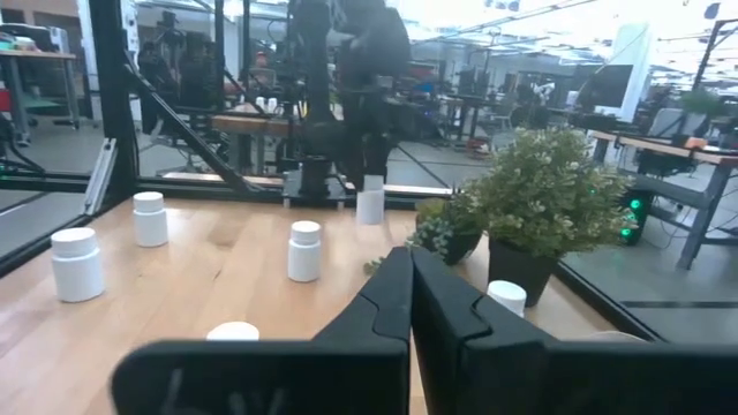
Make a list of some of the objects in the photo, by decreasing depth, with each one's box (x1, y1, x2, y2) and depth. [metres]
office chair: [490, 95, 515, 131]; 4.659 m
computer monitor: [588, 65, 633, 107]; 4.262 m
wooden desk: [592, 131, 738, 269]; 2.644 m
small succulent plant: [415, 198, 447, 221]; 0.573 m
potted green plant: [364, 189, 482, 274]; 0.524 m
wooden desk: [0, 201, 612, 415]; 0.504 m
potted green plant: [466, 129, 635, 307]; 0.388 m

